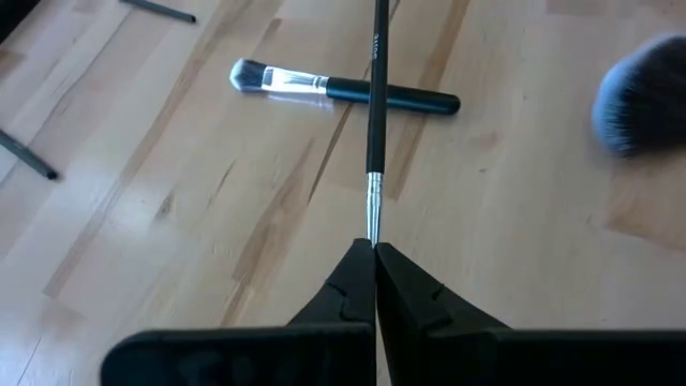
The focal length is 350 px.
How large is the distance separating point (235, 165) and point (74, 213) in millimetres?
109

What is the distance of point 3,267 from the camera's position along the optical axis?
20.7 cm

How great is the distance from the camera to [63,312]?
0.184m

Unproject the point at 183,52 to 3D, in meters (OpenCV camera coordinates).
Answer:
(-0.120, -0.106, 0.254)

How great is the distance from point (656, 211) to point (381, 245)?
4.80 inches

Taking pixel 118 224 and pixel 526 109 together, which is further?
pixel 118 224

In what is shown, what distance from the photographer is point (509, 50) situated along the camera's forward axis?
0.189m

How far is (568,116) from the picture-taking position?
0.542 ft

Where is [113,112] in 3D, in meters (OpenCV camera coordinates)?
(-0.165, -0.060, 0.244)

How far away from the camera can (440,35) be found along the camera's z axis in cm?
20.5

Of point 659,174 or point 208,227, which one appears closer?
point 659,174

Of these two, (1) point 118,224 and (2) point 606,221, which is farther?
(1) point 118,224

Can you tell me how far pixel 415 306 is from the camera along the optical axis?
6.7cm

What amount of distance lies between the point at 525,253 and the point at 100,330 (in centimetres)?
20.7

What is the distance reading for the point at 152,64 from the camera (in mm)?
256

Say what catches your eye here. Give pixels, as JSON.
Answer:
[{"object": "thin dark brush", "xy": [375, 118]}]

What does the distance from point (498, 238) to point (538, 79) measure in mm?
90

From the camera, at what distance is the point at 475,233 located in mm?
153
